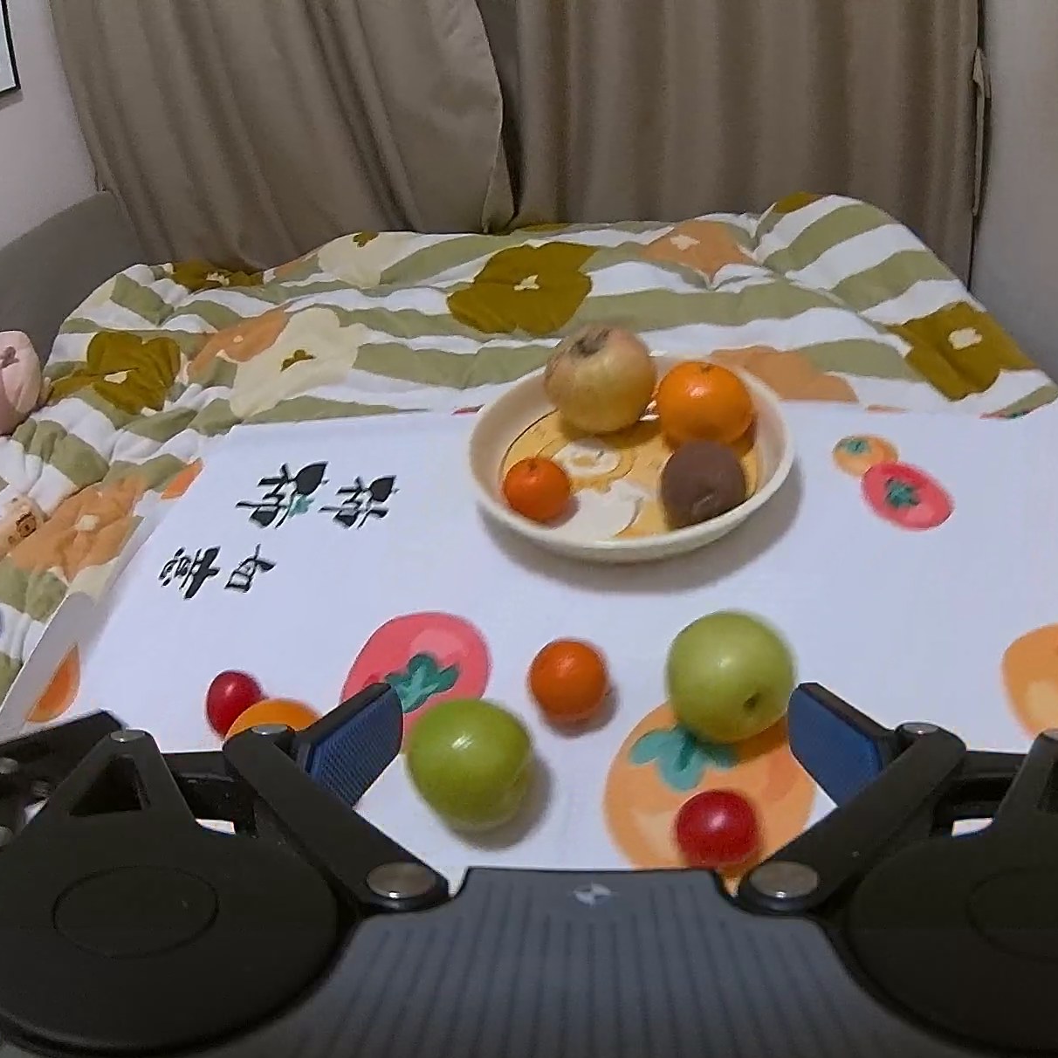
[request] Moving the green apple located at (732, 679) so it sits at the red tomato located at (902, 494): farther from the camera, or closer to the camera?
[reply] Farther
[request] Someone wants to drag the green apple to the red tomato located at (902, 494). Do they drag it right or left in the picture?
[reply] Right
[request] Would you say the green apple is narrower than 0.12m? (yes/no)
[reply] Yes
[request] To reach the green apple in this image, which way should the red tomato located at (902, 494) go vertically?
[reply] Down
